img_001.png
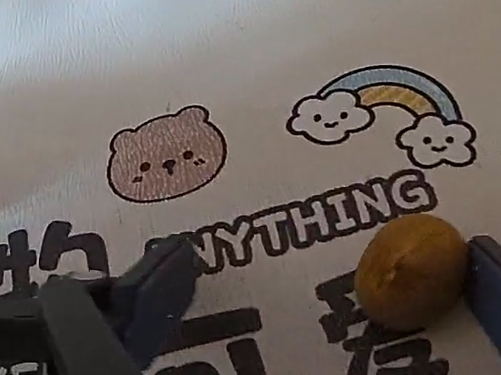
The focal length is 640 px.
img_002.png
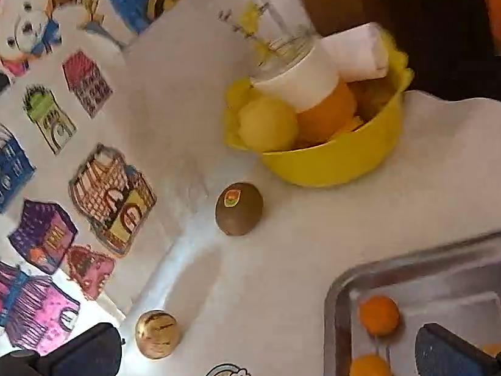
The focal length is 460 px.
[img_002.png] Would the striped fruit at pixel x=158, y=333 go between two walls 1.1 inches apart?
No

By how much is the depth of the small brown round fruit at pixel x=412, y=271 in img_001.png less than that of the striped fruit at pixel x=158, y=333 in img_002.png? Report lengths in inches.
11.3 inches

